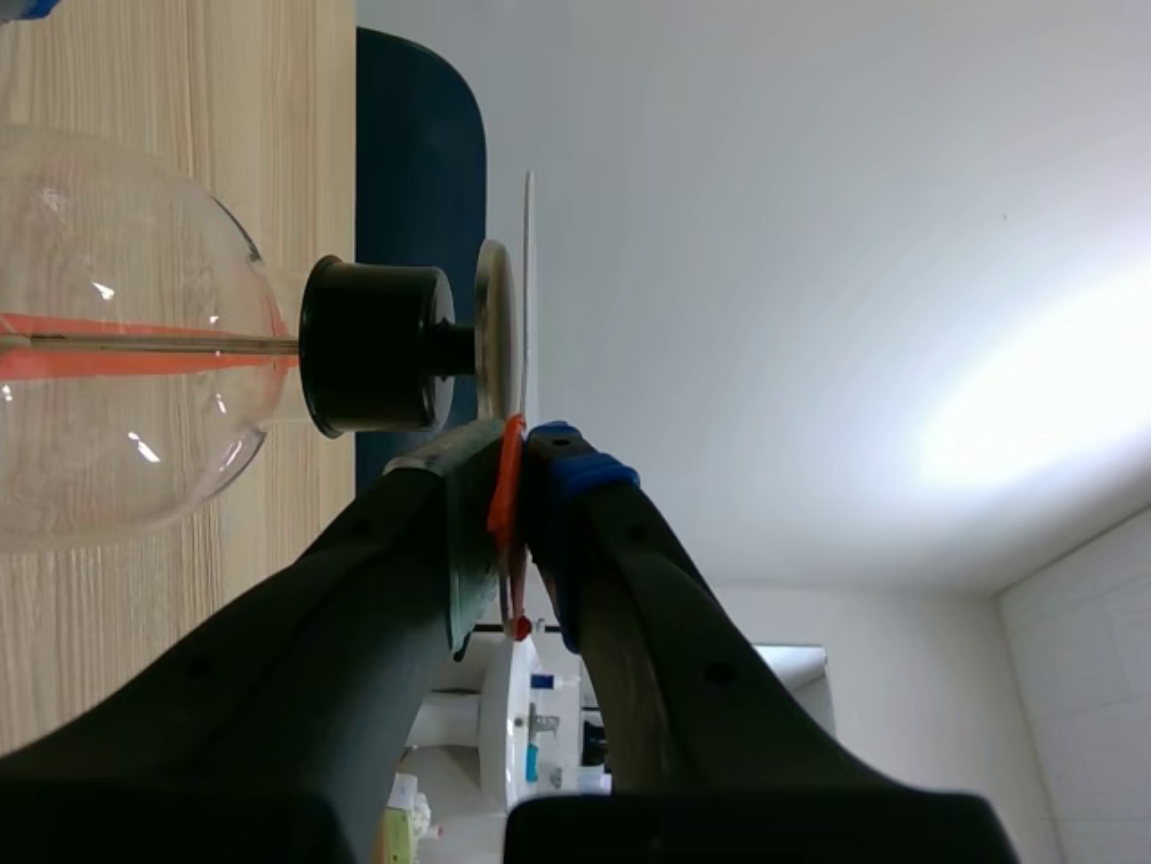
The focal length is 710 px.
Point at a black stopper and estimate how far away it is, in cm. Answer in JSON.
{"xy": [385, 346], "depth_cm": 13.8}
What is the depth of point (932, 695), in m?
2.34
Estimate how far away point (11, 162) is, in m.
0.13
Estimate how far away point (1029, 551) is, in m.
2.16
